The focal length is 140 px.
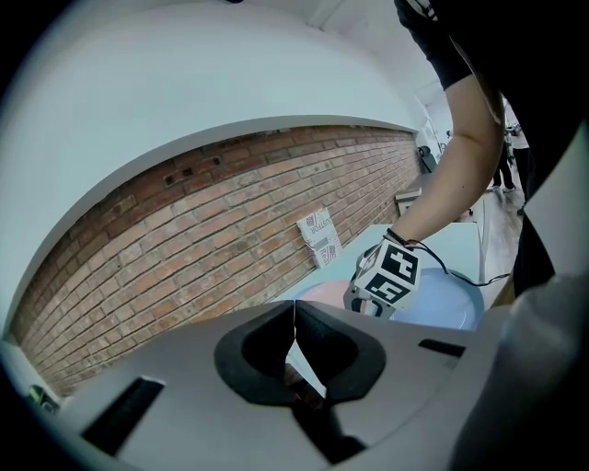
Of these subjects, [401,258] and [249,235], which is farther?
[249,235]

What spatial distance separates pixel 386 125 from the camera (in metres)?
1.017

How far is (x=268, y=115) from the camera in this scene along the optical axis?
0.430 m

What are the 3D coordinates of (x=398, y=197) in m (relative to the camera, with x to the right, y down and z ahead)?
(0.937, -0.290, 1.073)

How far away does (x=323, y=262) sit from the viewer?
658 mm

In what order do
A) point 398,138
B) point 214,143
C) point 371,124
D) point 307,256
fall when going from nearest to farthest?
point 214,143 < point 307,256 < point 371,124 < point 398,138

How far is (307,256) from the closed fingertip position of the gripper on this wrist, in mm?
554

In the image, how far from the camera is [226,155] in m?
0.492

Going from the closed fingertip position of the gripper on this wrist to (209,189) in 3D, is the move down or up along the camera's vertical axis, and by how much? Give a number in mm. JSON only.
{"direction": "up", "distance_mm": 206}

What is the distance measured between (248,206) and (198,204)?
194 mm

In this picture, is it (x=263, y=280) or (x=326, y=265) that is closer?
(x=263, y=280)

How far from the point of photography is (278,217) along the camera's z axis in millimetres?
594

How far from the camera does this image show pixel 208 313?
44.1 centimetres

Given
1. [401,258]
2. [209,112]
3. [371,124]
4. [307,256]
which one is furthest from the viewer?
[371,124]

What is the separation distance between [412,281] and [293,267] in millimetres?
518

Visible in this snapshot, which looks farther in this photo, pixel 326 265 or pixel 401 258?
pixel 326 265

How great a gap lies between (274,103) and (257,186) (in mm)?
354

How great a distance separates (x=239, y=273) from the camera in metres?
0.510

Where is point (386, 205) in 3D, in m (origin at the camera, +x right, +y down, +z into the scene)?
(0.774, -0.200, 1.044)

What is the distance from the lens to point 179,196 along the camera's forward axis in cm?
41.2

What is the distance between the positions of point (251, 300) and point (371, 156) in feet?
4.171

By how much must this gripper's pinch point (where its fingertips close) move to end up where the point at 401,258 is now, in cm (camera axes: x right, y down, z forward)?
(13.9, -1.3, 5.3)

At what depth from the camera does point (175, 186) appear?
1.325ft

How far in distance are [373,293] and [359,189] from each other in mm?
832

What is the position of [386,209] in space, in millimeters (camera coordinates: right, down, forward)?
(768, -168, 1039)

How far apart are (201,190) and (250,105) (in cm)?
37.2

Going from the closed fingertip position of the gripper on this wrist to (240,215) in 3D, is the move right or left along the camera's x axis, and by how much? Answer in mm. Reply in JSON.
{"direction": "left", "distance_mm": 224}
